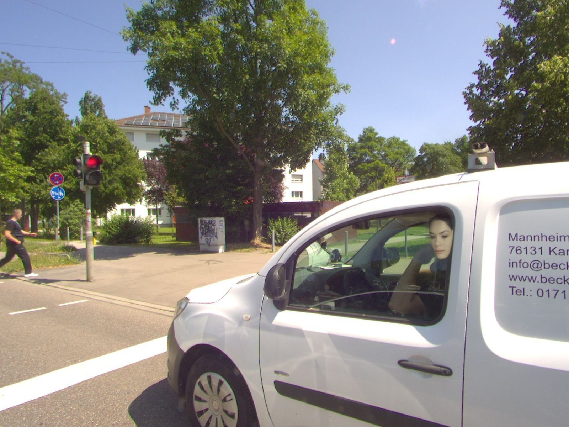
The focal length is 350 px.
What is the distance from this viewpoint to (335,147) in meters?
18.4

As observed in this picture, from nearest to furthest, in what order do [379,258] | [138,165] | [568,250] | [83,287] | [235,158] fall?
[568,250]
[379,258]
[83,287]
[235,158]
[138,165]

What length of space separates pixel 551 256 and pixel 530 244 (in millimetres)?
87

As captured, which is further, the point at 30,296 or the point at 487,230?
the point at 30,296

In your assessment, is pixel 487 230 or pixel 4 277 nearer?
pixel 487 230

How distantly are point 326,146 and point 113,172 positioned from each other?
19.8 meters

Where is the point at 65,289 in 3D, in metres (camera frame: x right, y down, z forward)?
(-4.94, 1.65, 8.07)

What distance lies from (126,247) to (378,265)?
16.3 meters

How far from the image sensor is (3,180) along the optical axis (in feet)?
61.3

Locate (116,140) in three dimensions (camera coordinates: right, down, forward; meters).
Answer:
(-13.91, -5.84, 29.69)

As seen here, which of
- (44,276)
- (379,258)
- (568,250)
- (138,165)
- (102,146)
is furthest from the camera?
(138,165)

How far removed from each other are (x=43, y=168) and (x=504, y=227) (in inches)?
1572

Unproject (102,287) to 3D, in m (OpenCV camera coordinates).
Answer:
(-4.15, 1.63, 8.14)

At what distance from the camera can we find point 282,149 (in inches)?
625

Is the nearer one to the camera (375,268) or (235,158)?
(375,268)

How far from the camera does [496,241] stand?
1455mm

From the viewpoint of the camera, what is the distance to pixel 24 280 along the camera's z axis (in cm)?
935

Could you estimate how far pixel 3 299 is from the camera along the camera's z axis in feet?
23.3

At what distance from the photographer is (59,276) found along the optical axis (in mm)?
9633

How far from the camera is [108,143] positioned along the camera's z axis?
32.0 m

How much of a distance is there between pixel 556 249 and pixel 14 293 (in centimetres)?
949

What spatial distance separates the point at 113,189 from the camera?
1146 inches

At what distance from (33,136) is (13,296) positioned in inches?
1324
